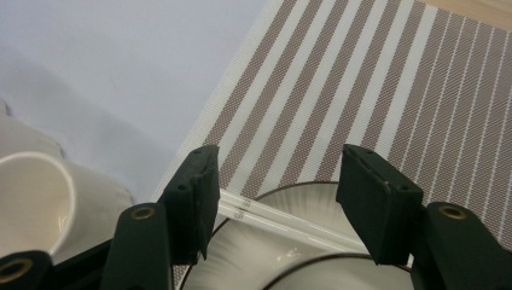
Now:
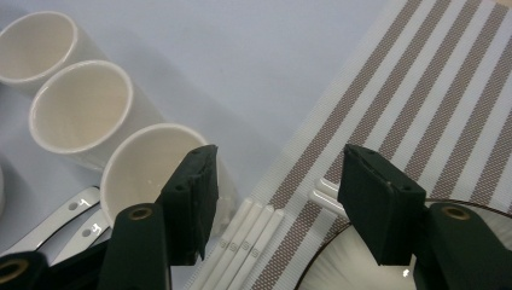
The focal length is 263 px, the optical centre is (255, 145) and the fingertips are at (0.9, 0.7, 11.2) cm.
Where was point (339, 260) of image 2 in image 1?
[229, 252]
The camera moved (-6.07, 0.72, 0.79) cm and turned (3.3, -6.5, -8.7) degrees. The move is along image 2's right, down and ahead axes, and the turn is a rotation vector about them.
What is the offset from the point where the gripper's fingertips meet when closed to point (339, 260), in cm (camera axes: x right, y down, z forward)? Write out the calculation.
Match in image 1: (229, 252)
Lens distortion: small
With the camera's turn undone = (229, 252) rotated by (-3.3, 6.5, 8.7) degrees = (241, 266)
Disparity in x = 241 − 339 = -98 px
Pixels from centre = 241 − 255 = -14 px
Depth = (focal length × move right − pixels from centre × move ahead) / disparity = (263 × (-6.07) − (-14) × 0.79) / (-98) = (-1596.41 − (-11.06)) / (-98) = -1585.35 / (-98) = 16.2 cm
Right of the camera = (x − centre x) × depth / focal length = (339 − 255) × 16.2 / 263 = 5.2 cm
Down from the camera = (y − centre y) × depth / focal length = (260 − 145) × 16.2 / 263 = 7.1 cm
Offset = (right, down, depth) − fingertips = (5.2, 7.1, 16.2) − (0.9, 0.7, 11.2) = (4.3, 6.4, 5.0) cm
Is that point where the fingertips would close? no
